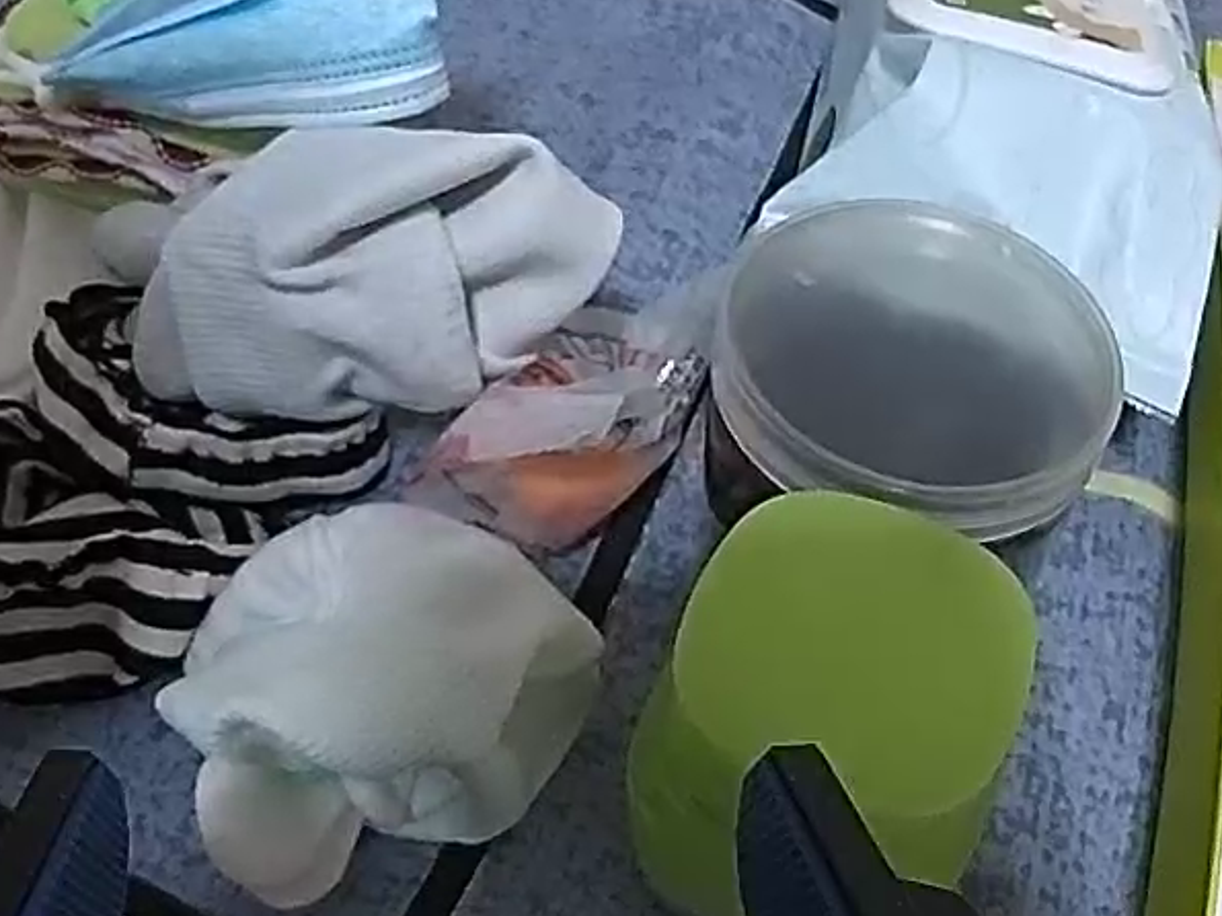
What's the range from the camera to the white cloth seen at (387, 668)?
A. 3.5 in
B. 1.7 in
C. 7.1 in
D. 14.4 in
C.
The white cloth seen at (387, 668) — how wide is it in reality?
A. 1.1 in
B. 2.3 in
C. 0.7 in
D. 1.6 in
B.
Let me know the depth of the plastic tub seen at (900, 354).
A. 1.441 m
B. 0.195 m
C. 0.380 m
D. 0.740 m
B.
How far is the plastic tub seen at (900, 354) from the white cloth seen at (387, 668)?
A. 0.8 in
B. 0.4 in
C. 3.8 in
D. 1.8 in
C.
